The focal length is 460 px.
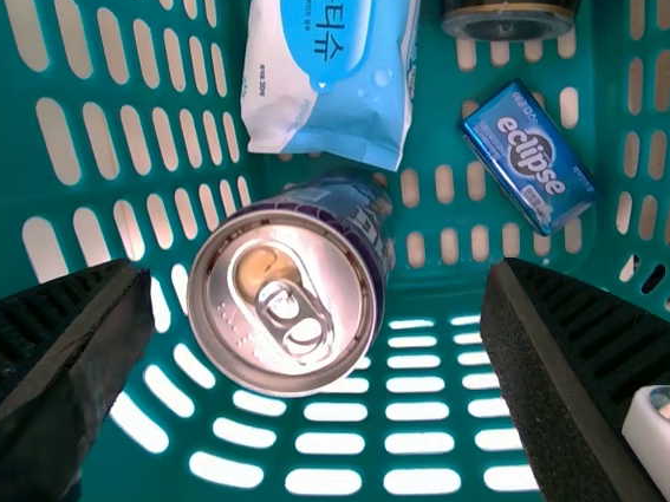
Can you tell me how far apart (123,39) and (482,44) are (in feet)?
0.585

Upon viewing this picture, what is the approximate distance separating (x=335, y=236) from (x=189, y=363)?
10.2cm

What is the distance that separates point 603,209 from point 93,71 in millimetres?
251

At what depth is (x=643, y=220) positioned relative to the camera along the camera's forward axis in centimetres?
21.8

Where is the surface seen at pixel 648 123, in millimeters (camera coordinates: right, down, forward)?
(145, -59, 205)

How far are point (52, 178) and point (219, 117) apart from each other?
4.14 inches

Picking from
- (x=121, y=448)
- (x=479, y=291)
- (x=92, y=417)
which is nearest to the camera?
(x=92, y=417)

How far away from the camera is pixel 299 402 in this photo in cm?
20.1

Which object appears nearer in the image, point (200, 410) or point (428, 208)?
point (200, 410)

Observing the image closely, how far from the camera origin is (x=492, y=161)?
0.236 meters

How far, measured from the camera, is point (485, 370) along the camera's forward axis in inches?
8.18

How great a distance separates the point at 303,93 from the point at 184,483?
6.56 inches

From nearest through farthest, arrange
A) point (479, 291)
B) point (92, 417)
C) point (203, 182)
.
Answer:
point (92, 417) < point (203, 182) < point (479, 291)

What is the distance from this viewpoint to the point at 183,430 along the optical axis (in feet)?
0.560

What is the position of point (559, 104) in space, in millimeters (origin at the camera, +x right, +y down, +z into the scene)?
(123, -81, 245)

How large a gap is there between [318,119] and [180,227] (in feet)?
0.278

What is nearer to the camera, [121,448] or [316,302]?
[316,302]

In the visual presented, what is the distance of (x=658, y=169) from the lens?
20.3cm

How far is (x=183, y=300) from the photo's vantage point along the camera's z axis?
195mm

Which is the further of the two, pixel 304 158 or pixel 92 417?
pixel 304 158

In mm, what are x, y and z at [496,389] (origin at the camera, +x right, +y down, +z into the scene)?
(69, 58, 195)

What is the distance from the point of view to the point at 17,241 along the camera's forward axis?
126mm

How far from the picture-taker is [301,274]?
12.7 cm
